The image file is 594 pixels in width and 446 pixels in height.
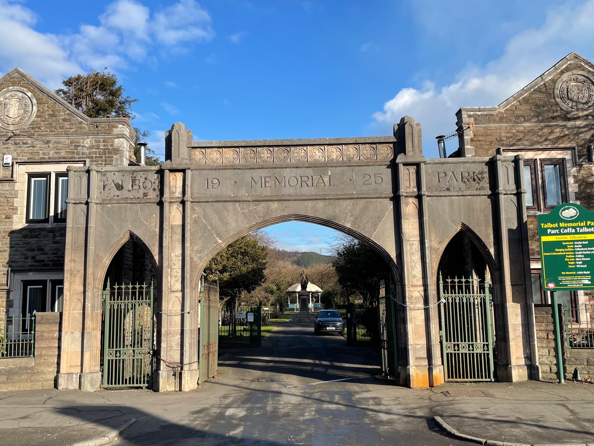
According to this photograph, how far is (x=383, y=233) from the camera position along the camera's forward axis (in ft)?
45.1

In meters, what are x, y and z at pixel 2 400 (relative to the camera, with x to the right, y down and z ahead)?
(-6.42, 3.85, 11.76)

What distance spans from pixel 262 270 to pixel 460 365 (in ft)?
70.4

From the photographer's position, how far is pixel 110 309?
13.9m

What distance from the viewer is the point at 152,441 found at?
8.49 metres

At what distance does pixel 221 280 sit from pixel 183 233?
1707 cm

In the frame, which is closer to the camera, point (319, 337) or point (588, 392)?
point (588, 392)

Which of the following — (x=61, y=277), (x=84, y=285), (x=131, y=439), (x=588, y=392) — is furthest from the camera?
(x=61, y=277)

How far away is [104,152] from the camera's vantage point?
18099 millimetres

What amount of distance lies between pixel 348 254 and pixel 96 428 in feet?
75.9

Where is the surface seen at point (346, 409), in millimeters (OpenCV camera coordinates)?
(974, 3687, 10677)

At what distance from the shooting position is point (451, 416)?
954cm

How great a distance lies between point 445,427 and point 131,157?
14.5m

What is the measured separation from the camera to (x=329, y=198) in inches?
546

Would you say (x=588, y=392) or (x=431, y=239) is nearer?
(x=588, y=392)

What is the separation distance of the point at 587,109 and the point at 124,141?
50.0ft

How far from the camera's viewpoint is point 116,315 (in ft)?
46.1

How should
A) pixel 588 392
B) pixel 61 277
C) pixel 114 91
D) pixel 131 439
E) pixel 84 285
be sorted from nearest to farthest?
pixel 131 439
pixel 588 392
pixel 84 285
pixel 61 277
pixel 114 91

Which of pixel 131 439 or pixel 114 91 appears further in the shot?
pixel 114 91

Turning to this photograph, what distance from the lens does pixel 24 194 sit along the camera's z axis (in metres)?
17.8

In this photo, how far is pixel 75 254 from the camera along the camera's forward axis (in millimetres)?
13762

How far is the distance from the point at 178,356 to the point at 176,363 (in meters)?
0.16

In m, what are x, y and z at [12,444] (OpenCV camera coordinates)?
(-4.25, 3.30, 8.04)
